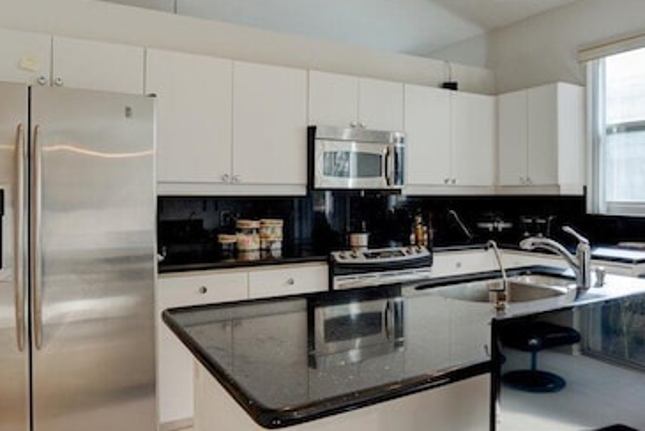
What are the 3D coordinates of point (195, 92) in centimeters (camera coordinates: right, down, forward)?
(-75, -75, 325)

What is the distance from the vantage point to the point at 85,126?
2.51 meters

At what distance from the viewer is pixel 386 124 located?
3851 millimetres

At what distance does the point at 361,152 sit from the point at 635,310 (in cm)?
264

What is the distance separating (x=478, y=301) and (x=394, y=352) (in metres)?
0.81

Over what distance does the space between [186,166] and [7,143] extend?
1.00m

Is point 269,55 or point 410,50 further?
point 410,50

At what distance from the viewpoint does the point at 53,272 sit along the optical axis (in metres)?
2.47

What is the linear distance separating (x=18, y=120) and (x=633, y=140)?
3692 mm

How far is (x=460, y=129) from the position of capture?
415cm

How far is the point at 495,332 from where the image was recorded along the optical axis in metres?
0.96

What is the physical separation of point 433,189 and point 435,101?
71 centimetres

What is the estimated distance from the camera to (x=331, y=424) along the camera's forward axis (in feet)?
3.82

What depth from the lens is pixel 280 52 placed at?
12.6 ft

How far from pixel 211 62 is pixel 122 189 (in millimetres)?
1117

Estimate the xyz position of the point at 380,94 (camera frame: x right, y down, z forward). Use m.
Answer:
(0.45, -0.90, 3.82)

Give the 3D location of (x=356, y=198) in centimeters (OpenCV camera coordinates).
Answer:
(28, -14, 411)

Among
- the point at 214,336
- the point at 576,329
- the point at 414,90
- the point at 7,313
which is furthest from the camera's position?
the point at 414,90

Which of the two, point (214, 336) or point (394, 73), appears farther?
point (394, 73)

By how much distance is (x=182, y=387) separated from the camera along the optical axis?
9.81ft

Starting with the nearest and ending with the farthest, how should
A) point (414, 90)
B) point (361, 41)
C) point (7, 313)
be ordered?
point (7, 313) → point (414, 90) → point (361, 41)

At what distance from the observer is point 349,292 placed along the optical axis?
6.21ft

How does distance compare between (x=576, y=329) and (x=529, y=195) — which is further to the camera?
(x=529, y=195)
